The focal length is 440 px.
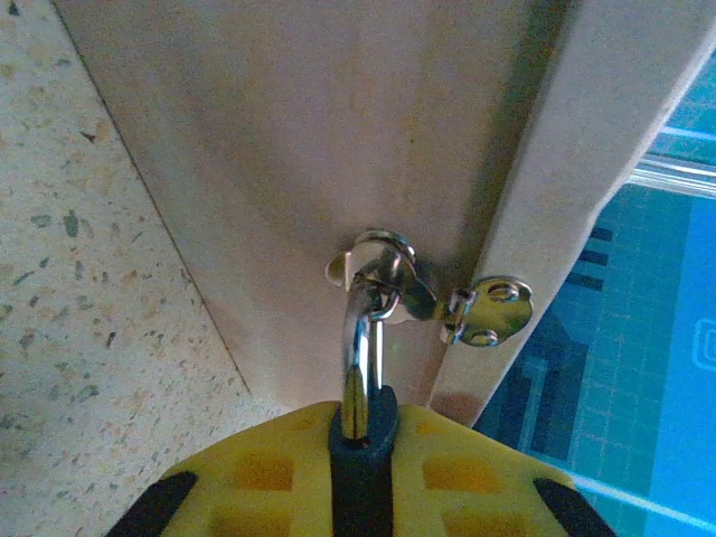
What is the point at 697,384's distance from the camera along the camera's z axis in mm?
626

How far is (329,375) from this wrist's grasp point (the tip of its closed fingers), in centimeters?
4.8

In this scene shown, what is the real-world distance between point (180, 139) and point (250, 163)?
0.014 metres

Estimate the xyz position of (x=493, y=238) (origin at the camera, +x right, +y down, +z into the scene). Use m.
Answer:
(0.021, -0.004, 0.066)

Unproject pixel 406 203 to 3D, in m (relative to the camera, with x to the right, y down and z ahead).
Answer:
(0.008, -0.010, 0.070)

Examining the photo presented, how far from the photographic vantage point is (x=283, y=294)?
109 millimetres

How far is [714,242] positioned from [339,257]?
2.702 feet

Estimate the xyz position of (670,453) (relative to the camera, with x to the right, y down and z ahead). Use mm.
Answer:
(441, 262, 607)

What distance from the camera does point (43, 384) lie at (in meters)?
0.082

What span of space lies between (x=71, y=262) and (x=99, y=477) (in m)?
0.057

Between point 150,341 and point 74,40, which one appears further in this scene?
point 150,341

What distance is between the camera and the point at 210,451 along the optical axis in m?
0.069

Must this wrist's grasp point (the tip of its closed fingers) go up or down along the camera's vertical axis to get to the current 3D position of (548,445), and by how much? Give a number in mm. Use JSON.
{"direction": "down", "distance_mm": 226}

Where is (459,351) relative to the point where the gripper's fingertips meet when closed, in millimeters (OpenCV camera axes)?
(21, -16, 1)

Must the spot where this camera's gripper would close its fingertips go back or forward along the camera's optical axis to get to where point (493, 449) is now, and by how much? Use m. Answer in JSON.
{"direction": "back", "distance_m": 0.023}

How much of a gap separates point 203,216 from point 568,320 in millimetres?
693

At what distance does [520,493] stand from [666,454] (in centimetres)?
72.5

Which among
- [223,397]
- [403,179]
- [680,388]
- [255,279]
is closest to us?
[403,179]

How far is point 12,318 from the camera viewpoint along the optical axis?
7.2 centimetres

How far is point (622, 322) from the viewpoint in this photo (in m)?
0.666

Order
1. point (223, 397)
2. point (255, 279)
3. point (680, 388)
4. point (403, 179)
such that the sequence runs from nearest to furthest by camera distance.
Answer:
1. point (403, 179)
2. point (255, 279)
3. point (223, 397)
4. point (680, 388)

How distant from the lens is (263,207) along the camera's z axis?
0.086 m

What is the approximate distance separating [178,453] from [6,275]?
9.0cm

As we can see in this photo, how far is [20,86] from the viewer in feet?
0.210

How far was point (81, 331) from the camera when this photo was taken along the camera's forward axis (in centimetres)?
8.7

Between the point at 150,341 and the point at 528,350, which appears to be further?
the point at 528,350
